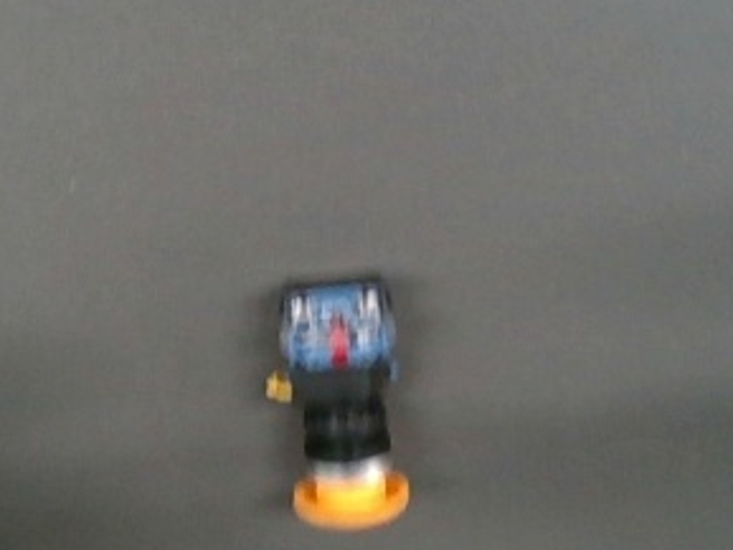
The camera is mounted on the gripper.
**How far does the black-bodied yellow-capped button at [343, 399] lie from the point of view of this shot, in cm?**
31.7

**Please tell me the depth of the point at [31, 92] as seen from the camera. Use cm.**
30.8

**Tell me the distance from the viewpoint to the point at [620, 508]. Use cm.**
35.6

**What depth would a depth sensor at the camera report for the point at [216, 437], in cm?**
33.6

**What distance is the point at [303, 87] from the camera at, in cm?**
31.7

